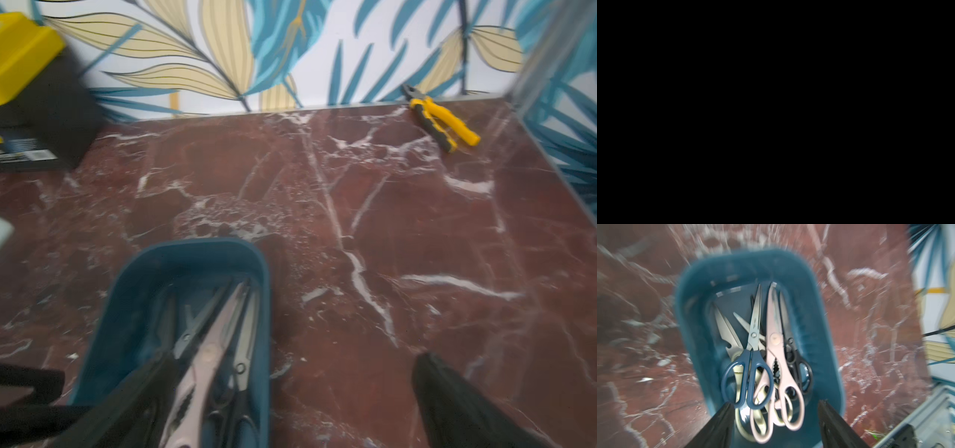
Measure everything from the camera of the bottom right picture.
the scissors at (753,334) horizontal side vs hand: Left
the scissors at (753,334) vertical alignment error from the gripper axis, hand camera: Up by 0.005 meters
the scissors at (753,334) depth from viewpoint: 0.186 meters
